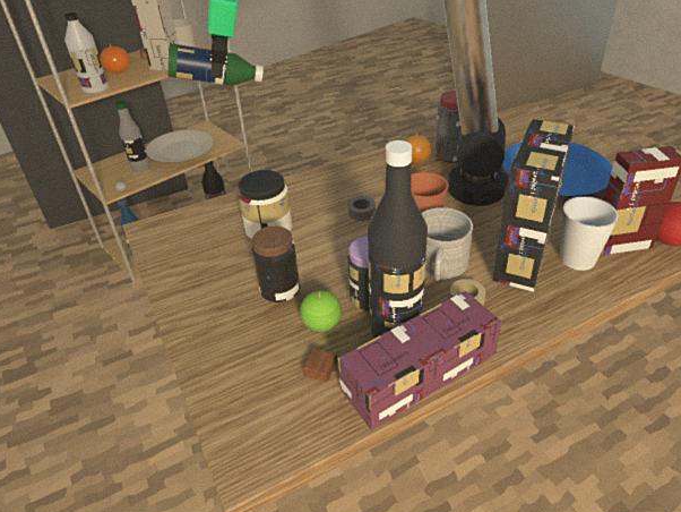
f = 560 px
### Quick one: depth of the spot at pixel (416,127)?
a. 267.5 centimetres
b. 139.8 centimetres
a

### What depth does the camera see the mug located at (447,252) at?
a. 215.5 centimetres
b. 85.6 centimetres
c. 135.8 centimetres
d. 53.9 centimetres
b

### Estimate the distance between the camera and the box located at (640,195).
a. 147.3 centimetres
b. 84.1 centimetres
b

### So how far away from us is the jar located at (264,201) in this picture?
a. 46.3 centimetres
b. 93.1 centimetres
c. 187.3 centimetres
b

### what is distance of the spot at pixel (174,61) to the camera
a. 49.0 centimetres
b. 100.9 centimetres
b

